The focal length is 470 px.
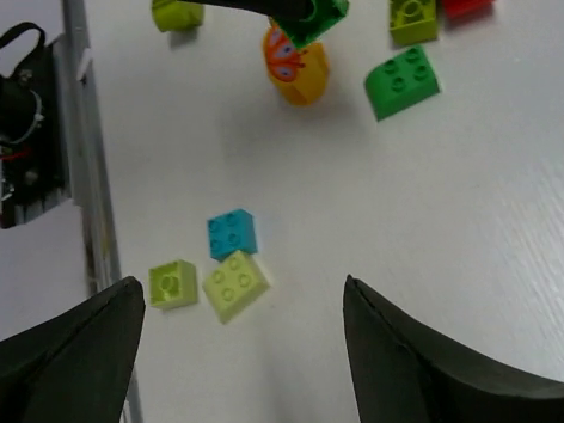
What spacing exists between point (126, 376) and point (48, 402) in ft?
0.16

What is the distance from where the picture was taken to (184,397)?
1.120 feet

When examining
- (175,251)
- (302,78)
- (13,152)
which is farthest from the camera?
(13,152)

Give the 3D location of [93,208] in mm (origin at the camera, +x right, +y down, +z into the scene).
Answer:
(-181, -3, 444)

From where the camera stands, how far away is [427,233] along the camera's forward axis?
308 millimetres

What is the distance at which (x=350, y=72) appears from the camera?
1.218 ft

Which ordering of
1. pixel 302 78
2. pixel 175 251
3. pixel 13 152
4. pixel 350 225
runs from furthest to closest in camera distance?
pixel 13 152 > pixel 175 251 > pixel 302 78 > pixel 350 225

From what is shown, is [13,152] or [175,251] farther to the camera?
[13,152]

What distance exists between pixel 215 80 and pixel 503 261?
0.28 metres

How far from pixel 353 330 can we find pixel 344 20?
0.32 metres

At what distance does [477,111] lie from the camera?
320 millimetres

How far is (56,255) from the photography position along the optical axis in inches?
17.41

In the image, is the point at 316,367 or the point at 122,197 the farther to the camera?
the point at 122,197

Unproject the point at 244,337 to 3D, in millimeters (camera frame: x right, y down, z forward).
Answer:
(-28, 92, 337)

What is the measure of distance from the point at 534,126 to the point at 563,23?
0.07m

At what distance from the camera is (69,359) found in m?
0.09

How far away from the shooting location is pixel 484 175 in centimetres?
30.5

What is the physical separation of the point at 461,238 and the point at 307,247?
10.4cm

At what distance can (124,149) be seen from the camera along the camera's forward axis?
1.478 ft

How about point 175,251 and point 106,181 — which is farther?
point 106,181

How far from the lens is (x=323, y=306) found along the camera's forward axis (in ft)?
1.05

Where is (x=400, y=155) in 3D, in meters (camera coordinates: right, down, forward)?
(0.083, -0.038, 0.333)

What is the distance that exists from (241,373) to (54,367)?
263 millimetres
